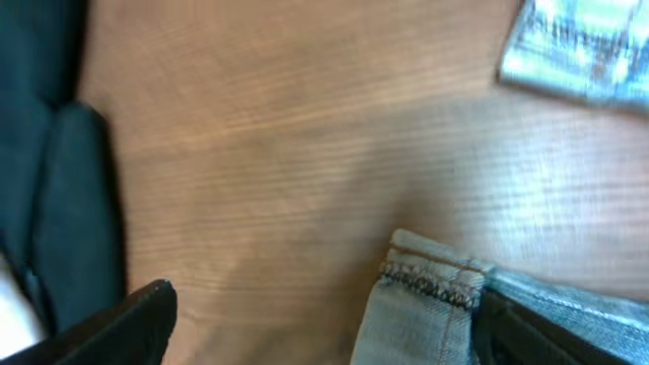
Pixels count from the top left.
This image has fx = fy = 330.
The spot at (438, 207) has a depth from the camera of 134mm.
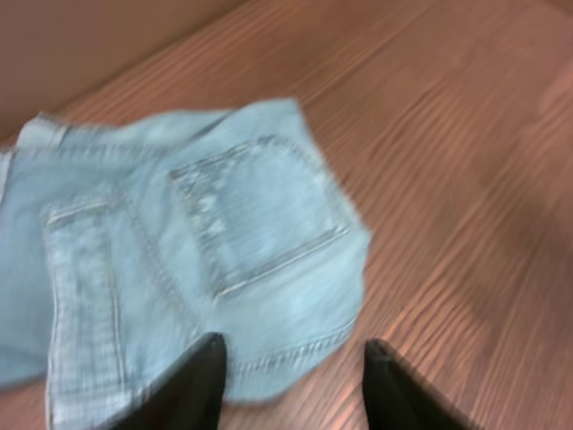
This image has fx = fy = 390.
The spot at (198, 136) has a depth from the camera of 338mm.
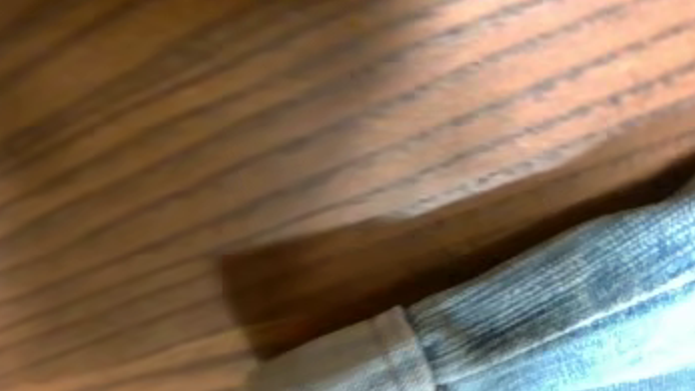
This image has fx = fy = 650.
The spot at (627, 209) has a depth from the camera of 127mm.
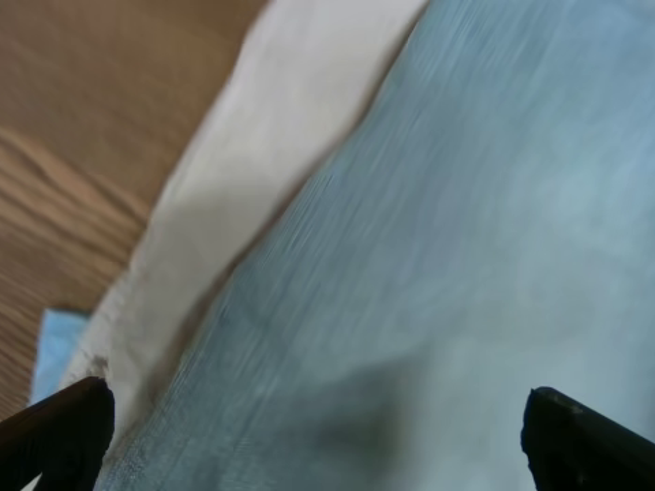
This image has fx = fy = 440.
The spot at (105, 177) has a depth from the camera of 201mm.
